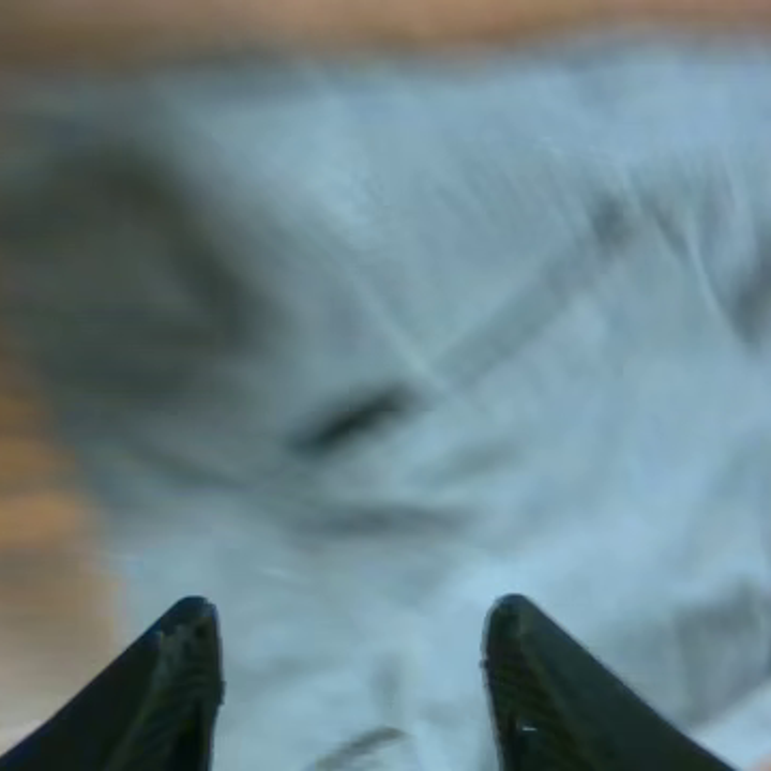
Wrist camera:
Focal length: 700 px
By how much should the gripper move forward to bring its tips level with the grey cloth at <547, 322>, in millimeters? I'd say 155 millimeters.
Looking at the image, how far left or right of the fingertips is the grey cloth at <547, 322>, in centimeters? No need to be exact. My estimate is 7 centimeters to the right.
